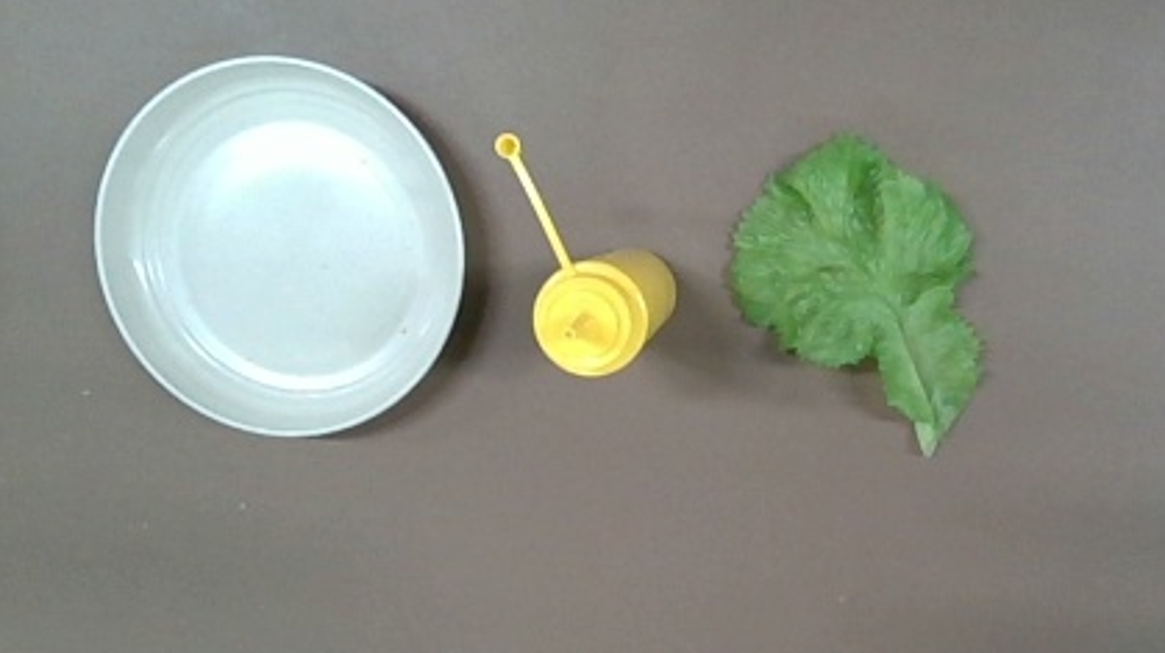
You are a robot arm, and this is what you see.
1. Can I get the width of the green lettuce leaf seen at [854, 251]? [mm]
144 mm
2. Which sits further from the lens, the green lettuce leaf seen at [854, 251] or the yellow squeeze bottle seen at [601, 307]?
the green lettuce leaf
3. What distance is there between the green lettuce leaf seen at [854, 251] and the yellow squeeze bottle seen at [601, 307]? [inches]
7.0 in
